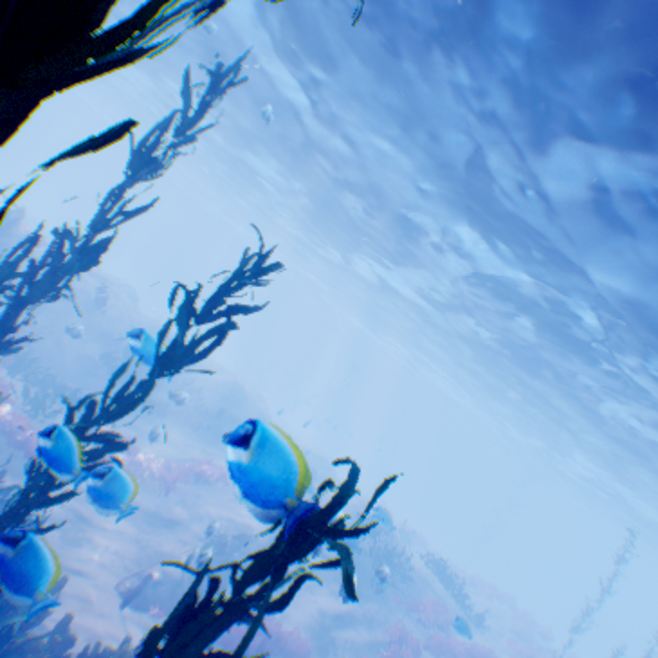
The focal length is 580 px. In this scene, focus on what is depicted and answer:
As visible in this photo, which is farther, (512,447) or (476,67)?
(512,447)

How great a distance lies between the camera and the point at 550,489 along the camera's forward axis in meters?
74.5

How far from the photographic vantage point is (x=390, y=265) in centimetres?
3078

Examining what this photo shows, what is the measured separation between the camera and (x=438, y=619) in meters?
22.7

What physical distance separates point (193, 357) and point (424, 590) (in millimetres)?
20297

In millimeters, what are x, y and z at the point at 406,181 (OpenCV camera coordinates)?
(2620, -4969, 18623)

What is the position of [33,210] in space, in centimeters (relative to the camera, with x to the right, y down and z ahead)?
(-2962, -1240, 6053)

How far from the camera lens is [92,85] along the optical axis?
176ft

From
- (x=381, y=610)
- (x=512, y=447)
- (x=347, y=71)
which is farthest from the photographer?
(x=512, y=447)

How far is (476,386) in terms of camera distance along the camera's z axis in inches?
1780

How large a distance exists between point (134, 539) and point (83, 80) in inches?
626

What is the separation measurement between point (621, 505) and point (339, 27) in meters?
44.5

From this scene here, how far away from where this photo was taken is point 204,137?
37.0 meters

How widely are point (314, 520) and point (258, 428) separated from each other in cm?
63

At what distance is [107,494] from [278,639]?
35.6 ft

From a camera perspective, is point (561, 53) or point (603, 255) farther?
point (603, 255)

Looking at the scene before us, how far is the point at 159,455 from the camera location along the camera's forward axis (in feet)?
64.8

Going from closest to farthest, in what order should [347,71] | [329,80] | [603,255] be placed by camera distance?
[603,255] < [347,71] < [329,80]

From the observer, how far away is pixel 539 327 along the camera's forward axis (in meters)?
21.7

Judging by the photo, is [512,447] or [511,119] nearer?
[511,119]

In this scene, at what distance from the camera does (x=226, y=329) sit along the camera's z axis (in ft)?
21.3

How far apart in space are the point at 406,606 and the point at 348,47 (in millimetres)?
18660

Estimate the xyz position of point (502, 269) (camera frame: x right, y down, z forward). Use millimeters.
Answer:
(6018, -2114, 19321)
